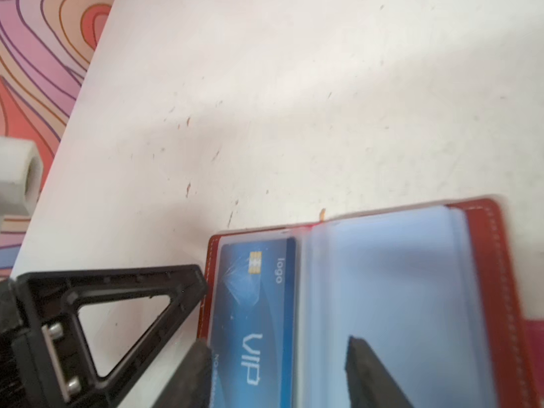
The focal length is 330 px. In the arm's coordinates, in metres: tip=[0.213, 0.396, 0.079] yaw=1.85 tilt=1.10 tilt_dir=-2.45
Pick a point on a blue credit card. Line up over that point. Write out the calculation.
Blue credit card: at (252, 317)
Spot straight below the gripper: (368, 354)
Error right in the picture ~ -0.055 m
Error up in the picture ~ 0.017 m
Picture right, in the arm's axes = (cos(yaw), sin(yaw)) = (cos(1.85), sin(1.85)) = (-0.276, 0.961)
Picture up, in the arm's axes = (-sin(yaw), cos(yaw)) = (-0.961, -0.276)
Move = error right * picture right + error up * picture up = -0.055 * (-0.276, 0.961) + 0.017 * (-0.961, -0.276) = (-0.001, -0.058) m
Goal = tip + move = (0.213, 0.396) + (-0.001, -0.058) = (0.212, 0.338) m
Distance to move = sqrt((-0.001)**2 + (-0.058)**2) = 0.058 m
Already lined up (within 0.02 m)? 0.058 >= 0.02, so no
